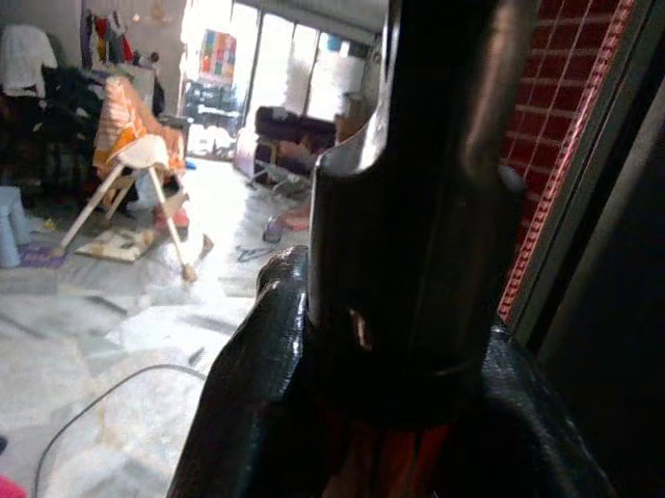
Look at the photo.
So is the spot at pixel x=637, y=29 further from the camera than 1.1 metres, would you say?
no
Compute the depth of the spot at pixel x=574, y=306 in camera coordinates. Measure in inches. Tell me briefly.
In this image, the depth of the spot at pixel x=574, y=306 is roughly 33.3 inches.
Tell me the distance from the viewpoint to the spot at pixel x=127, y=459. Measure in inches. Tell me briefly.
Seen from the camera, the spot at pixel x=127, y=459 lies at a depth of 43.2 inches.
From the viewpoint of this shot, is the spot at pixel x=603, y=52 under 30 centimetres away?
no
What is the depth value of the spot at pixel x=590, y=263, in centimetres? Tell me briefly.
The distance between the lens and the spot at pixel x=590, y=263 is 81.4 centimetres.
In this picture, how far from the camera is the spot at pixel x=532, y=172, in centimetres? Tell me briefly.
Seen from the camera, the spot at pixel x=532, y=172 lies at a depth of 77.8 centimetres.
